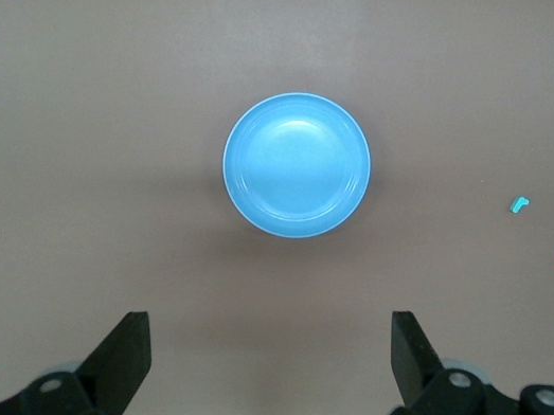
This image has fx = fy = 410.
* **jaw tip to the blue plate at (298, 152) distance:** 0.412 m
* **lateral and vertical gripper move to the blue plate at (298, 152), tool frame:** right 0.010 m / up 0.044 m
